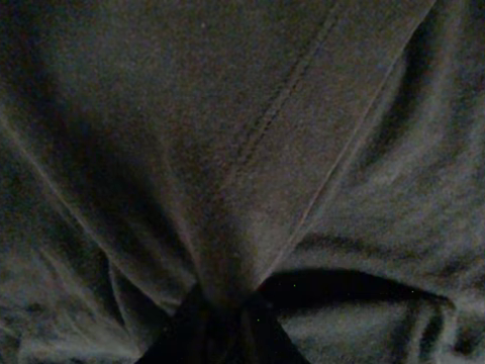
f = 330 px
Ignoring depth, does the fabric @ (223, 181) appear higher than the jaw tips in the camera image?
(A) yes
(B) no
(A) yes

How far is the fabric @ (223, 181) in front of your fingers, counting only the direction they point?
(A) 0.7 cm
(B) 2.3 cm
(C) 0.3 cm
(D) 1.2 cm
(B) 2.3 cm

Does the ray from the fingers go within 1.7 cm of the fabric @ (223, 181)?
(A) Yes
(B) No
(B) No

